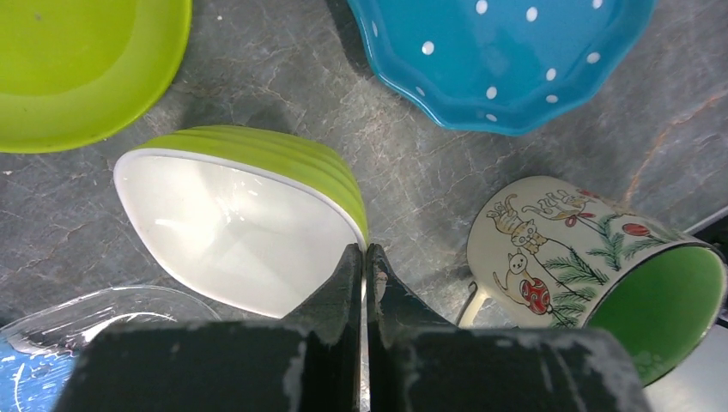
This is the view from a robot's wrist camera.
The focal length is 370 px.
Where along the depth axis is the spot at pixel (249,198), counting from the camera (centimetres)? Format: JSON

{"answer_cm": 17.3}

Where along the depth axis is the spot at pixel (419,74), counting from the camera (centimetres)? Format: JSON

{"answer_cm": 20.9}

Where along the depth axis is the spot at pixel (571,212), counting from the camera (centimetres)? Format: JSON

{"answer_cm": 21.8}

Where along the depth axis is the spot at pixel (70,233), counting from the camera (centimetres)? Format: JSON

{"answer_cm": 20.2}

Where along the depth axis is the spot at pixel (611,205), counting from the camera (centimetres)? Format: JSON

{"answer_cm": 21.7}

Where along the depth axis is the spot at pixel (89,22), counting from the camera (centimetres)? Format: JSON

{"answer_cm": 16.5}

Camera-to-spot at pixel (689,146) range (centimetres)? Format: JSON

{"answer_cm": 30.5}

